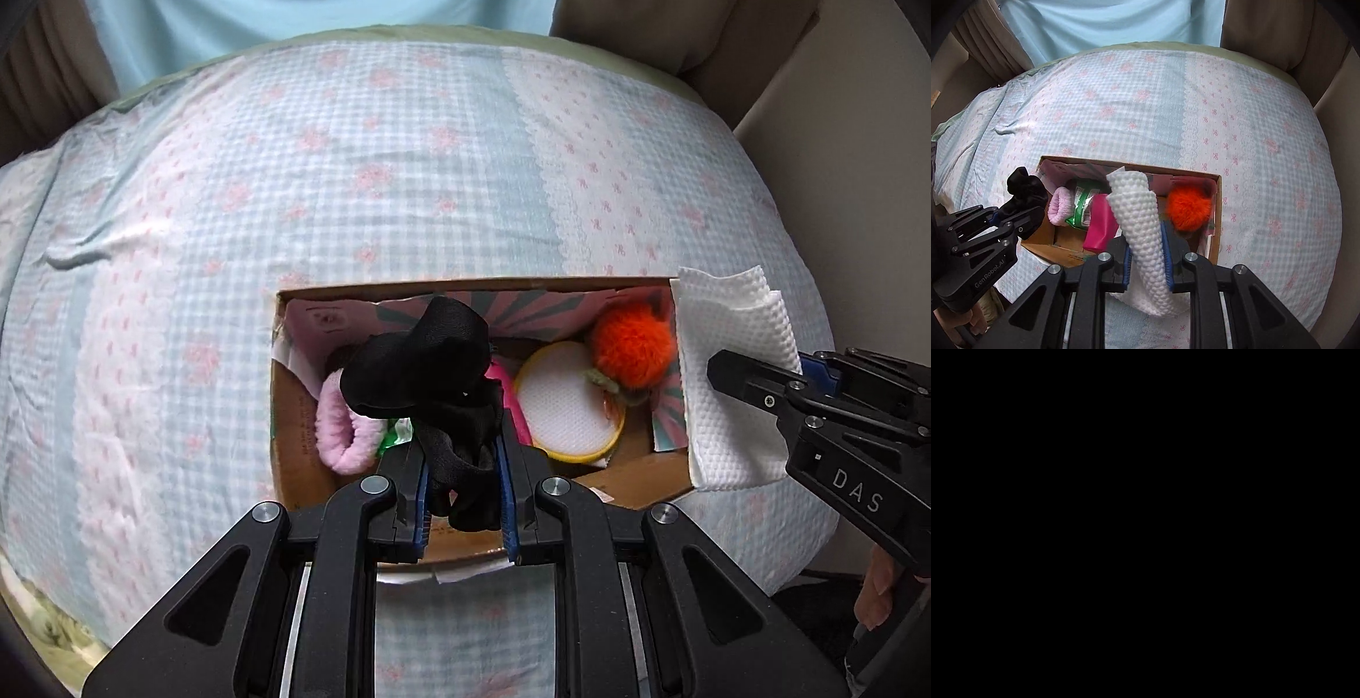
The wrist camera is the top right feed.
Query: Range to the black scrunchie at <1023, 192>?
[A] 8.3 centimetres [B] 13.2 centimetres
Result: B
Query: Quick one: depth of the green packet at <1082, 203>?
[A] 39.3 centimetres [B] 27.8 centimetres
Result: B
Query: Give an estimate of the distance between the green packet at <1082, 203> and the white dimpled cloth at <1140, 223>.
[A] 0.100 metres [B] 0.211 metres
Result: B
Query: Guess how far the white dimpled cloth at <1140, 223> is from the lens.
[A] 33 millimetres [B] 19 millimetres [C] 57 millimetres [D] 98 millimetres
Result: D
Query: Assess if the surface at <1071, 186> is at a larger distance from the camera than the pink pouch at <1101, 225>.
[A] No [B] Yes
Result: B
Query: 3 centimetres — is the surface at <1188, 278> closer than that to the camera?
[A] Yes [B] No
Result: B
